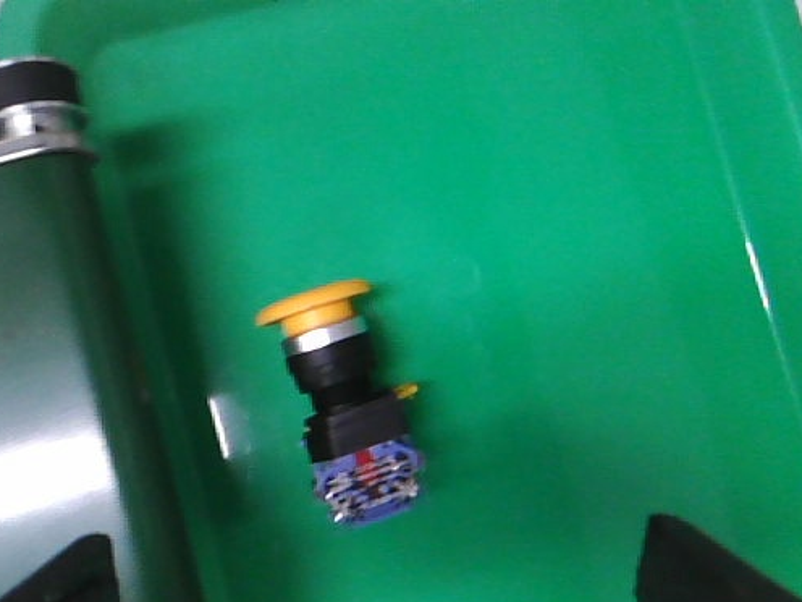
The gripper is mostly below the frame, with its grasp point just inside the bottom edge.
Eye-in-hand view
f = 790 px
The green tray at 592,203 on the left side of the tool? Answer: no
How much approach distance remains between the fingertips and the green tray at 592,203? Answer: Looks like 0.208 m.
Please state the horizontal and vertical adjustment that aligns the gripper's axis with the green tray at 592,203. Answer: Move 0.078 m right and 0.024 m up.
